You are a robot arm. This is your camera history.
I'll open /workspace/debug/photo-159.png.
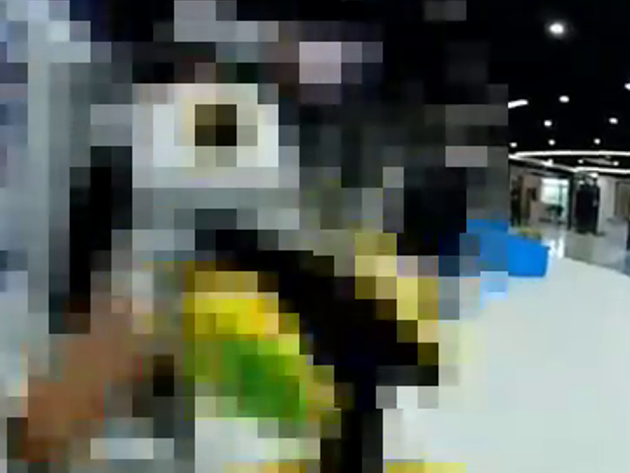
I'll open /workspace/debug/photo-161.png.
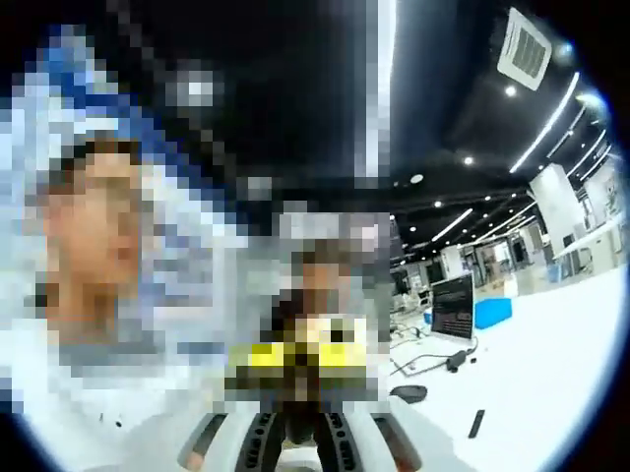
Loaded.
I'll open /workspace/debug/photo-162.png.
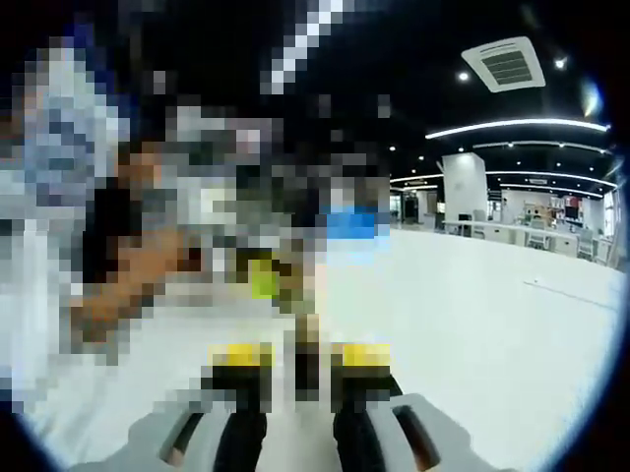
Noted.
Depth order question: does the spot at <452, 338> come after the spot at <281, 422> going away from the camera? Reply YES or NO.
YES
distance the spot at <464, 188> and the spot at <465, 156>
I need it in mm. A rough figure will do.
947
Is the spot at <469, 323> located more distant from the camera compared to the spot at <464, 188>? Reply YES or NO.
NO
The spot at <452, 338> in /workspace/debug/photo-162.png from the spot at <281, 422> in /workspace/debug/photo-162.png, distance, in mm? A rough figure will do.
179
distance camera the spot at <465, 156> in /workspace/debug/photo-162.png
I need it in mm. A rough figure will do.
4195
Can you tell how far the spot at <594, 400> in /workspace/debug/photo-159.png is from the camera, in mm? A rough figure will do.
290
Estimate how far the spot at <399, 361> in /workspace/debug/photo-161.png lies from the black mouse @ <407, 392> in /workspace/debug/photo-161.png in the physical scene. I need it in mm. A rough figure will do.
289
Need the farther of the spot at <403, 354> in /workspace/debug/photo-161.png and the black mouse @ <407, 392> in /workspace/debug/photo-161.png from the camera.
spot at <403, 354> in /workspace/debug/photo-161.png
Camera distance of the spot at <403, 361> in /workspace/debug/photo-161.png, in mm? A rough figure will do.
623
